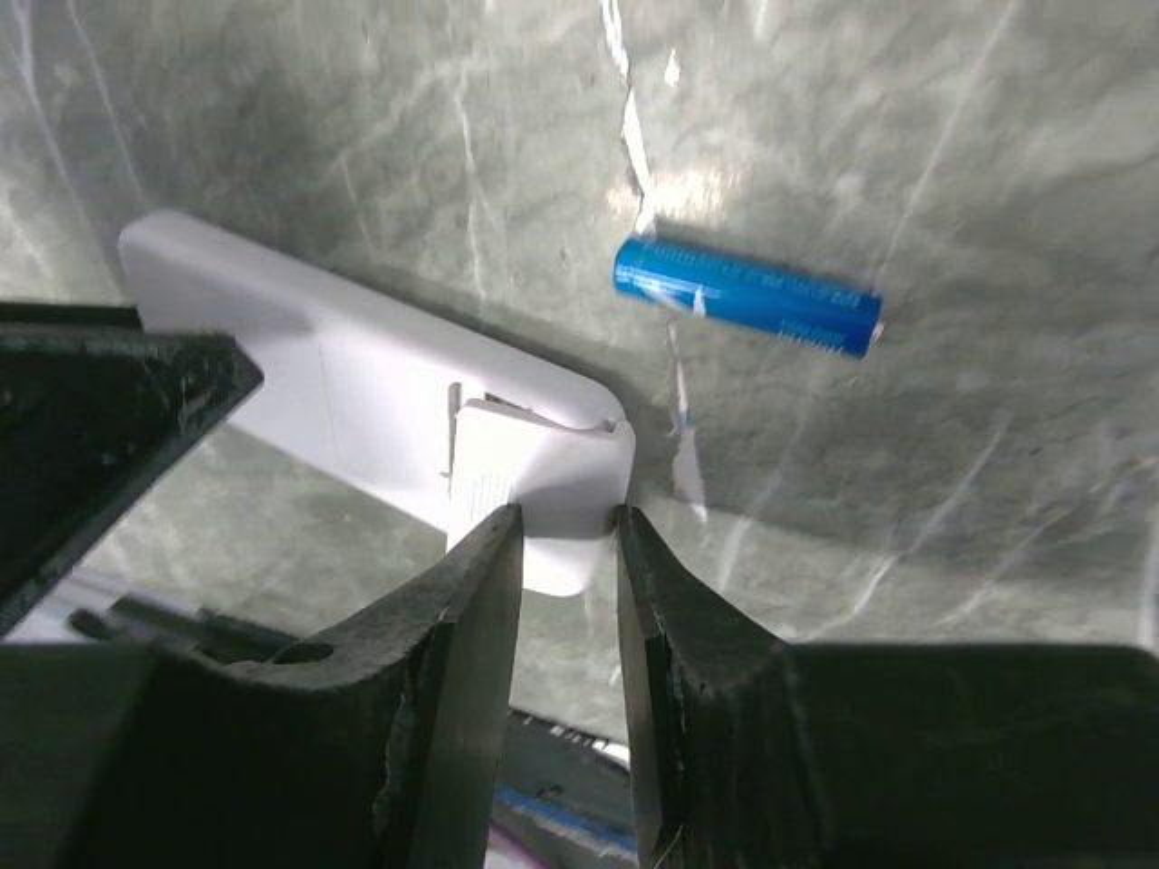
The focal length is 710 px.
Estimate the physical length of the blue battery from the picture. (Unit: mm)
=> ~42 millimetres
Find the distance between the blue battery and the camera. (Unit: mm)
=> ~110 millimetres
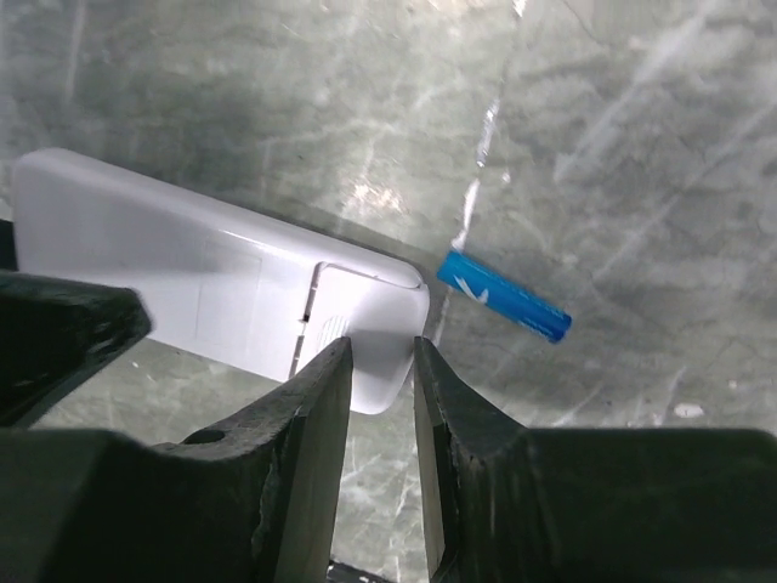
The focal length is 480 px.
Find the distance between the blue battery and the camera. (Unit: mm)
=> ~143 millimetres
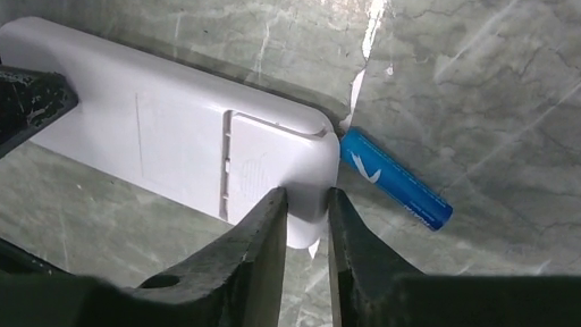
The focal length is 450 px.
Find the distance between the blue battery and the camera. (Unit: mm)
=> ~145 millimetres
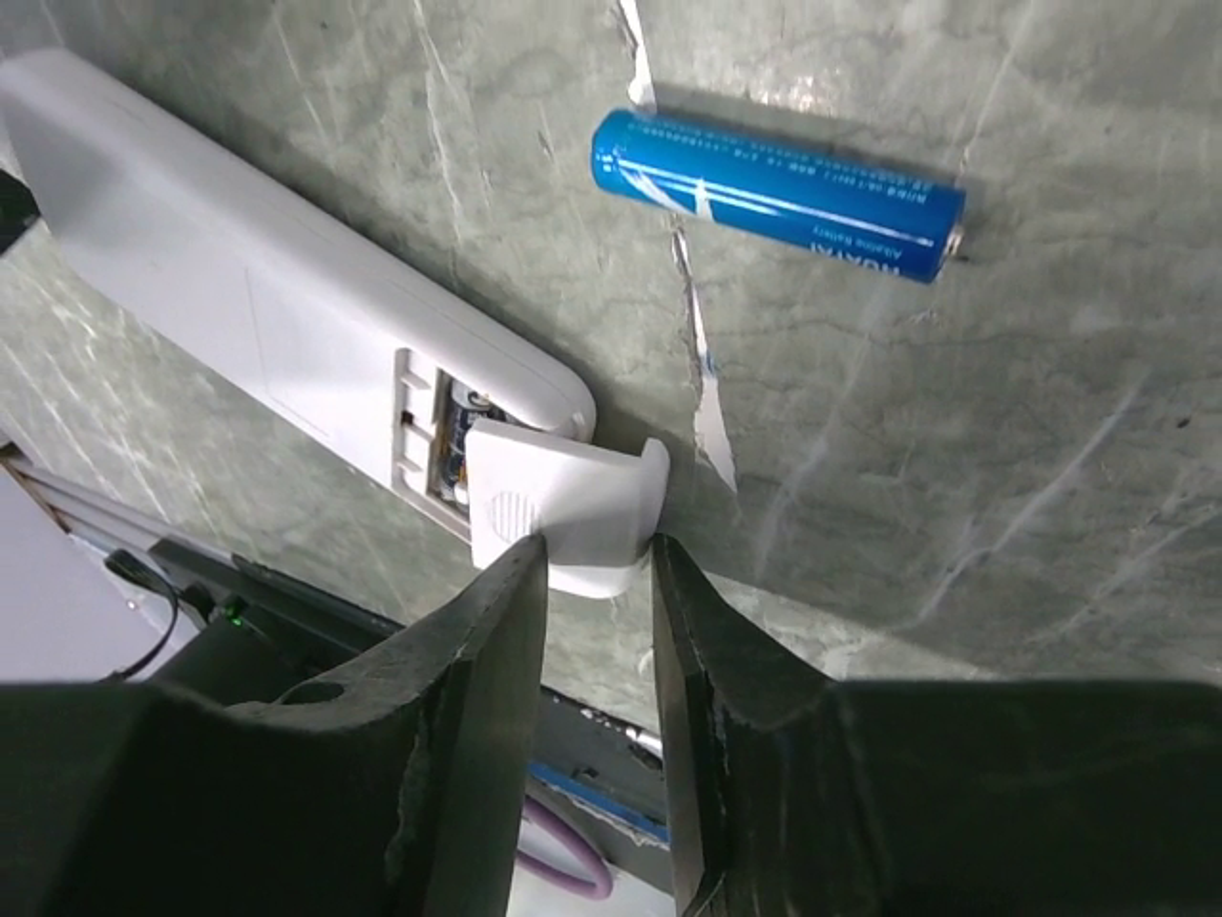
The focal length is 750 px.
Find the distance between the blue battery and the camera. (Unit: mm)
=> ~78 millimetres
